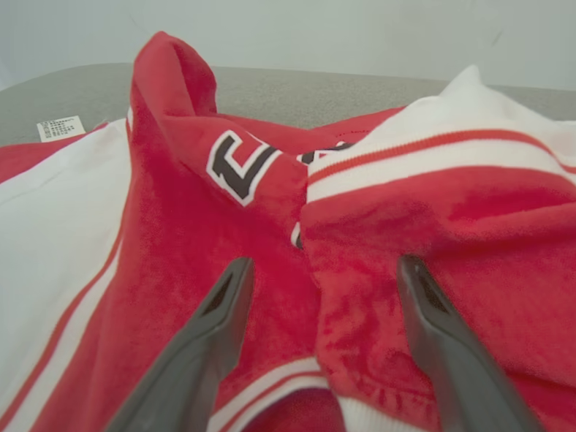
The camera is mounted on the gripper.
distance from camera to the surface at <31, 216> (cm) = 17.9
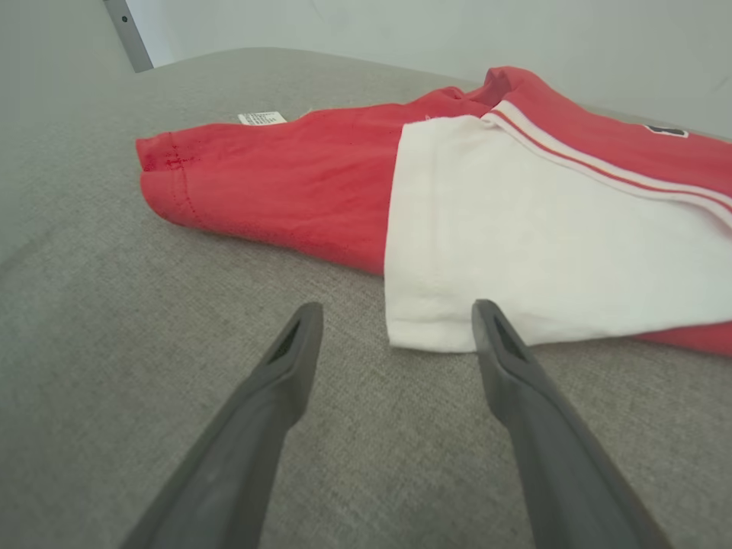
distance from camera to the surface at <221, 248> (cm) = 16.7
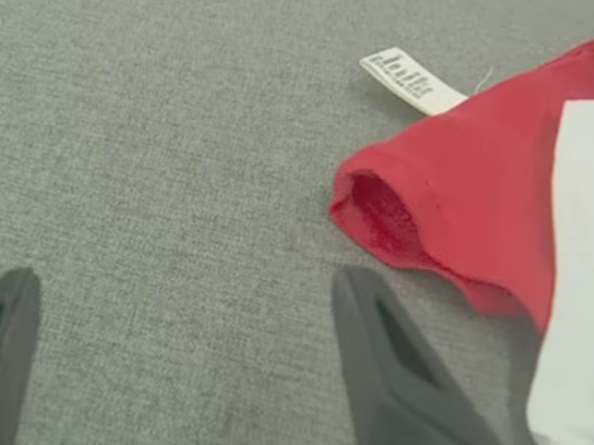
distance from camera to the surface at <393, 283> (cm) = 19.4
